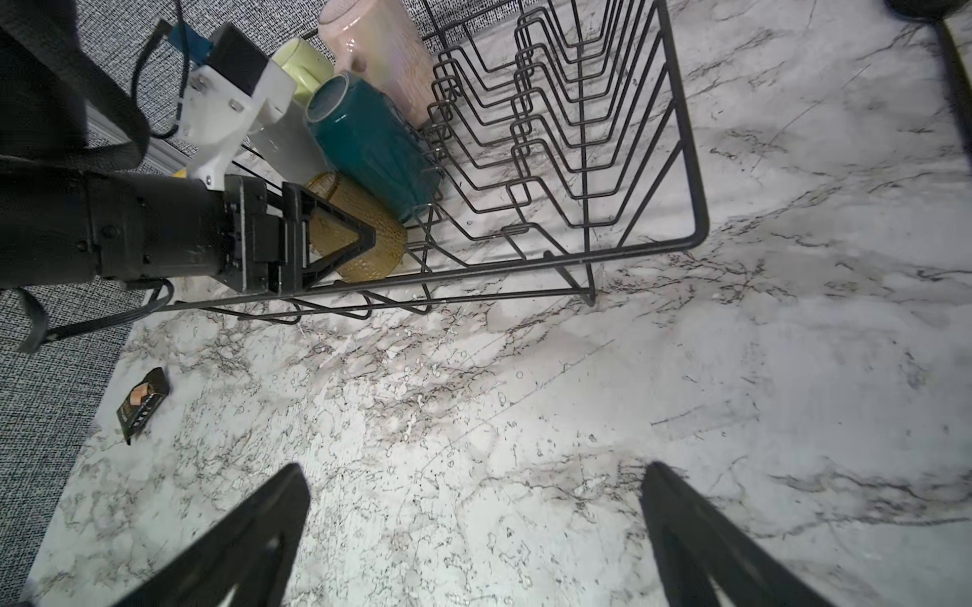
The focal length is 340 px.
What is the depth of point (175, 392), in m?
0.48
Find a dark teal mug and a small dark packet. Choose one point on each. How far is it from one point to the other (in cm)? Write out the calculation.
Dark teal mug: at (372, 146), depth ≈ 27.0 cm
Small dark packet: at (147, 395), depth ≈ 47.1 cm
Gap across the image ≈ 44.5 cm
Depth gap = 47.1 − 27.0 = 20.1 cm
Straight-line distance = √(gap across the image² + depth gap²) = √(44.5² + 20.1²) = 48.8 cm
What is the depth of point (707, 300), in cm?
23.5
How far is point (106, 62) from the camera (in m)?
0.56
